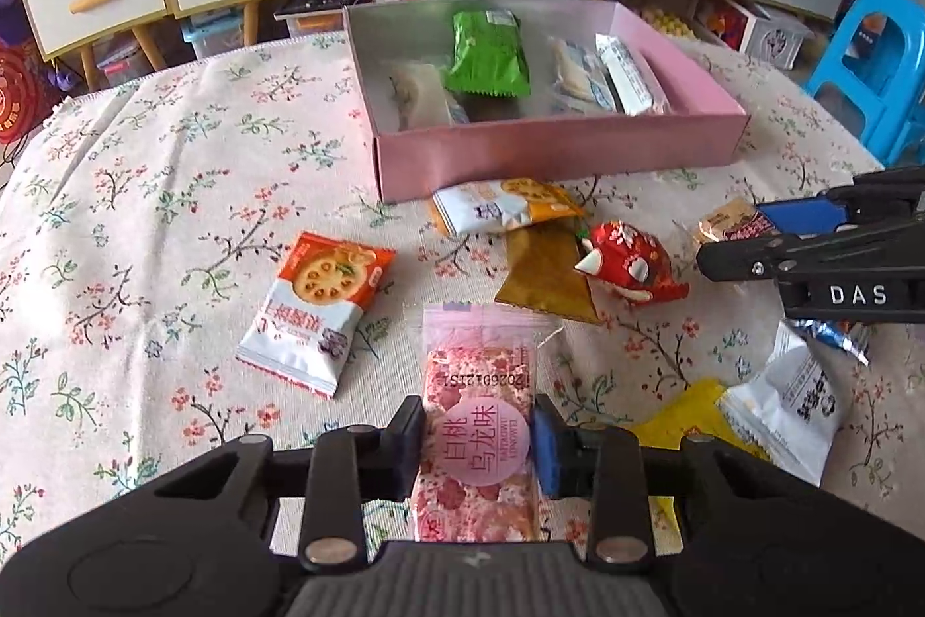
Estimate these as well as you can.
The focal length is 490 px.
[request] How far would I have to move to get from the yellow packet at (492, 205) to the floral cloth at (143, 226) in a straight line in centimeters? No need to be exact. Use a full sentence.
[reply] In the real scene, the yellow packet at (492, 205) and the floral cloth at (143, 226) are separated by 21 cm, point to point.
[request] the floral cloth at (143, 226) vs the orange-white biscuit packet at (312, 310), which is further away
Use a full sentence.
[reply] Comparing how far the floral cloth at (143, 226) and the orange-white biscuit packet at (312, 310) are from the camera, the farther is the floral cloth.
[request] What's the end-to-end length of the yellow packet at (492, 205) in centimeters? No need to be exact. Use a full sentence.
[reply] The actual length of the yellow packet at (492, 205) is close to 7 cm.
